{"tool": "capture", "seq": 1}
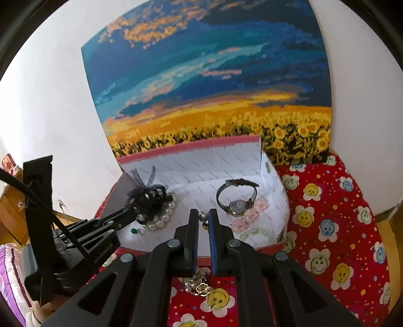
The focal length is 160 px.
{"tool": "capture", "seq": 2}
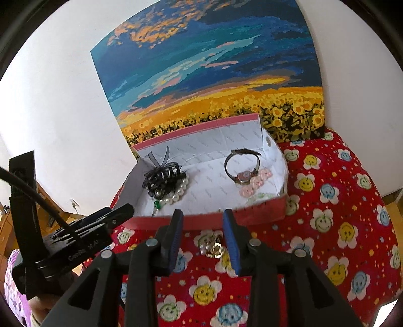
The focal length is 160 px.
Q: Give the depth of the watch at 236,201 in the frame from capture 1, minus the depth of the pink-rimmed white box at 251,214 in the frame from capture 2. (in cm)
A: 5.9 cm.
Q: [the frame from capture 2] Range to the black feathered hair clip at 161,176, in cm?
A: 27.3 cm.
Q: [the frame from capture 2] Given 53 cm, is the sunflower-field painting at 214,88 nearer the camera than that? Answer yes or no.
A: Yes.
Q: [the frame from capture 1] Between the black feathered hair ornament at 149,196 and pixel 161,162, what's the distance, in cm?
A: 6.9 cm.
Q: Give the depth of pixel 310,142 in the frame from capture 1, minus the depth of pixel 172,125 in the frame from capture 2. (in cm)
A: -9.4 cm.
